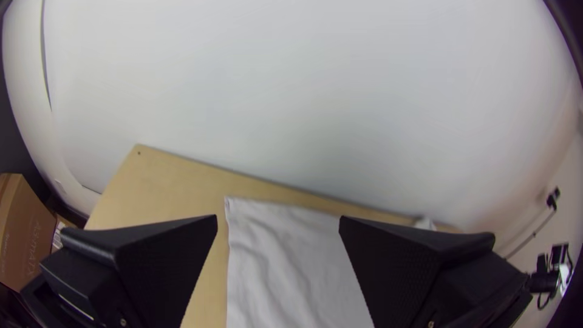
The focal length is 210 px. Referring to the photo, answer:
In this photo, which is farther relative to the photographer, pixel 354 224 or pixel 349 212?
pixel 349 212

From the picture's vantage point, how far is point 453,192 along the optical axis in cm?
52.7

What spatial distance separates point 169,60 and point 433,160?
63.0cm

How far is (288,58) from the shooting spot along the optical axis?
0.301 metres

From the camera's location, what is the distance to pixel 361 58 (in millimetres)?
290

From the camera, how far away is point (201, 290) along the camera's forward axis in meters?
0.272

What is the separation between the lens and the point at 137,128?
15.46 inches

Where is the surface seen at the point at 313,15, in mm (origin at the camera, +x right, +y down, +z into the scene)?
(52, -223, 249)

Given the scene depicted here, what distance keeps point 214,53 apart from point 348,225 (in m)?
0.321

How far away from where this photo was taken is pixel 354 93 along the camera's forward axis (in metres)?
0.337

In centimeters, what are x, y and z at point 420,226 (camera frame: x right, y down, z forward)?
(45.7, 19.5, 54.3)

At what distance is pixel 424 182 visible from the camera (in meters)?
0.493

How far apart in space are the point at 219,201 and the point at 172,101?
21.8 centimetres

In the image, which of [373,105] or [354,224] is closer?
[354,224]

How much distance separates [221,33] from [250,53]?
0.059 metres

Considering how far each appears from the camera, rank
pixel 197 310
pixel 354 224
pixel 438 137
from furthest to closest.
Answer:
pixel 438 137
pixel 197 310
pixel 354 224

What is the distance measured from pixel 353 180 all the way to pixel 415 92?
0.255 m

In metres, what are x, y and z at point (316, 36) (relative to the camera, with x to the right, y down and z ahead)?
(0.058, -0.198, 0.273)

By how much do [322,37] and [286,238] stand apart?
35.9cm

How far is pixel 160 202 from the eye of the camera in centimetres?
34.9

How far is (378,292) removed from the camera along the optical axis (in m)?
0.065

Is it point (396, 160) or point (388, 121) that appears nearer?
point (388, 121)

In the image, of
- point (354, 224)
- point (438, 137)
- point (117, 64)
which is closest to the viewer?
point (354, 224)
